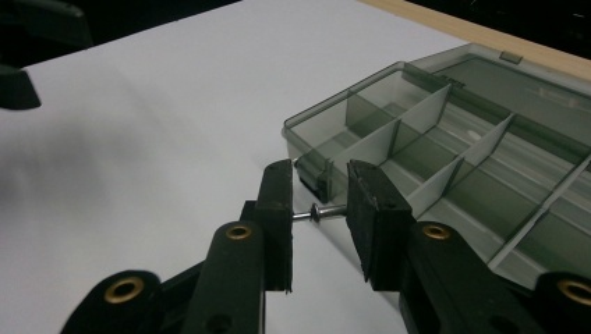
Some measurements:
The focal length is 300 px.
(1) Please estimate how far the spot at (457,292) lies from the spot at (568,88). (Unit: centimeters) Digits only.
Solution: 33.0
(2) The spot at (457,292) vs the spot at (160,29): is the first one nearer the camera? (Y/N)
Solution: Y
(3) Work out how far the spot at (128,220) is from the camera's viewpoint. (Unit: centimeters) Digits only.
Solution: 21.5
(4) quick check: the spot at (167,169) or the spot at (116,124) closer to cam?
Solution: spot at (167,169)
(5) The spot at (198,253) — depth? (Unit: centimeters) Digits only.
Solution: 19.5
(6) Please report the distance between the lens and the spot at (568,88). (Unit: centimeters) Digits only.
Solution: 27.4
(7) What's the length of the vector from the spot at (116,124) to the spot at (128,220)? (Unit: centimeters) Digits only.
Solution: 12.1
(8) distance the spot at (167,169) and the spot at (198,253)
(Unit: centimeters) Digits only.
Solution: 8.6
